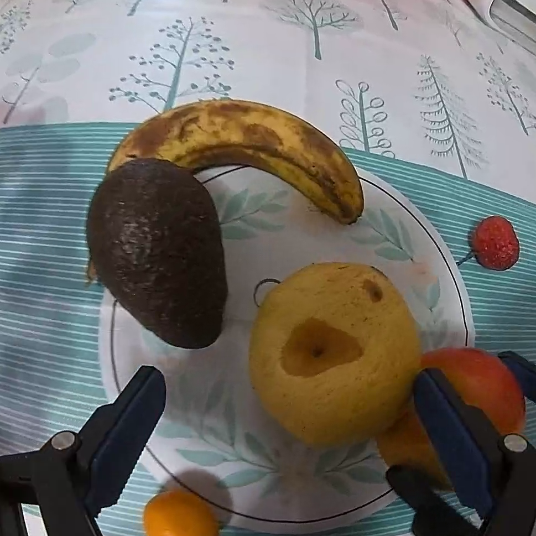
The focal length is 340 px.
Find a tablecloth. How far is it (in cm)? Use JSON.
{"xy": [233, 14], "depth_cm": 22.3}
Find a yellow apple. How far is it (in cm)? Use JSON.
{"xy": [334, 352], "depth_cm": 11.3}
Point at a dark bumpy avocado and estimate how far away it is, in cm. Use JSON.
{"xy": [160, 253], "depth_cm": 11.5}
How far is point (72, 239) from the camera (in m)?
0.153
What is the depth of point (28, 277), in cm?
14.3
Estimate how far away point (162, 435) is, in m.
0.138
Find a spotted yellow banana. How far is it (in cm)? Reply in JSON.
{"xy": [243, 147], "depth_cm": 16.1}
